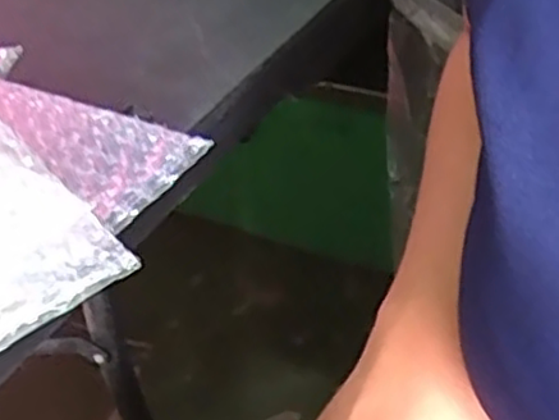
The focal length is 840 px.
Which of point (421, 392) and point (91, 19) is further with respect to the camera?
point (91, 19)

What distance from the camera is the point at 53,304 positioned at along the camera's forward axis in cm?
24.8

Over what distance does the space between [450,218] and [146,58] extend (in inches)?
7.30

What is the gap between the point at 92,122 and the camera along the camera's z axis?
33.4cm

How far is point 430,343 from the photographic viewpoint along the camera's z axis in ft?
1.000

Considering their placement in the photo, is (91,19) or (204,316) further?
(204,316)

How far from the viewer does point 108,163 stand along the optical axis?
317 mm

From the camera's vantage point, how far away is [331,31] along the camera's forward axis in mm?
475

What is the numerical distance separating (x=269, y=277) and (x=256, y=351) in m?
0.112

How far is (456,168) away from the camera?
1.199ft

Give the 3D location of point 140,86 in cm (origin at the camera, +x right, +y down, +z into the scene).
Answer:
(-6.8, -6.1, 41.5)

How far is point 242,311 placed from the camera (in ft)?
4.128

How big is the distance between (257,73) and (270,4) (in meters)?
0.079

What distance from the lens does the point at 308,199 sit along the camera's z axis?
1.322 metres

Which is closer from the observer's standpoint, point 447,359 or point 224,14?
point 447,359

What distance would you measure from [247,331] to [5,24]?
0.854 metres

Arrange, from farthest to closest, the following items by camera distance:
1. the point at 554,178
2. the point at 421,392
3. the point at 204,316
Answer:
the point at 204,316, the point at 421,392, the point at 554,178

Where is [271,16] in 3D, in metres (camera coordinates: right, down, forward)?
(-0.004, -0.108, 0.465)

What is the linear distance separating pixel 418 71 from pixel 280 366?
2.673ft

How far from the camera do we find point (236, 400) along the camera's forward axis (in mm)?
1251

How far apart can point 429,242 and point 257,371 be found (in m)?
0.960

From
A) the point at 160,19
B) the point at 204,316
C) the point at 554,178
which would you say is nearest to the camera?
the point at 554,178

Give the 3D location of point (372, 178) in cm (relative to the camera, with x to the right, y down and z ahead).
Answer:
(15.8, -5.3, 141.2)
